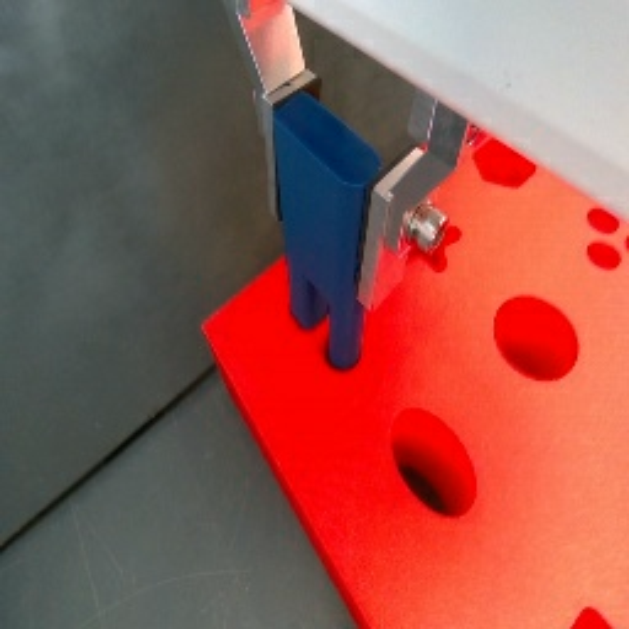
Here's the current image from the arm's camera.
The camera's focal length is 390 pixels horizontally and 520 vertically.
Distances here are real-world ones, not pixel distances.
- From the spot at pixel column 151, row 50, how far is the spot at pixel column 30, row 472? Reply in plain English.
- The spot at pixel column 151, row 50 and the spot at pixel column 30, row 472 sit about 18.3 centimeters from each other.
- The spot at pixel column 500, row 482 is how far from the camera? Reply in plain English.
- Seen from the camera, the spot at pixel column 500, row 482 lies at a depth of 14.7 centimeters.
- The spot at pixel column 283, row 195 nearer to the lens than the spot at pixel column 89, row 396?
- Yes.
